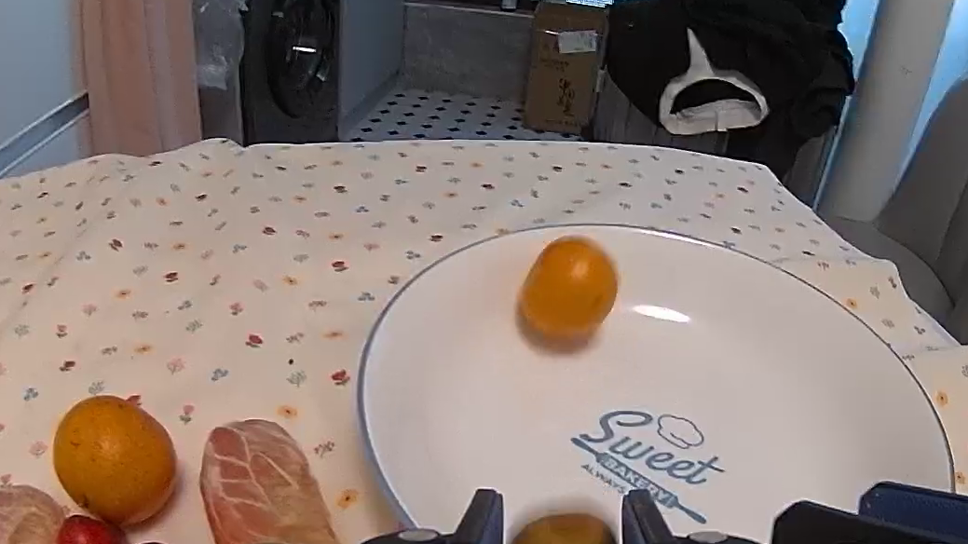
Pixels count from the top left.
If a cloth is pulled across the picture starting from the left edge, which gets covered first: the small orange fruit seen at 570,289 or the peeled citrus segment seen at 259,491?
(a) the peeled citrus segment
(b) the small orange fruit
(a) the peeled citrus segment
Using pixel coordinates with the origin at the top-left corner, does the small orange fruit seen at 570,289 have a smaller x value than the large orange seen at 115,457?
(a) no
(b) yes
(a) no
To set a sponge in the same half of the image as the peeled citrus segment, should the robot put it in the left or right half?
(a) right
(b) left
(b) left
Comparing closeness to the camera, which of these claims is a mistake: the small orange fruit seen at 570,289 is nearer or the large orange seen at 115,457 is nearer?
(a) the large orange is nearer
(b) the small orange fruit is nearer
(b) the small orange fruit is nearer
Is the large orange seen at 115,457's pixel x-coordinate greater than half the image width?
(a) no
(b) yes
(a) no
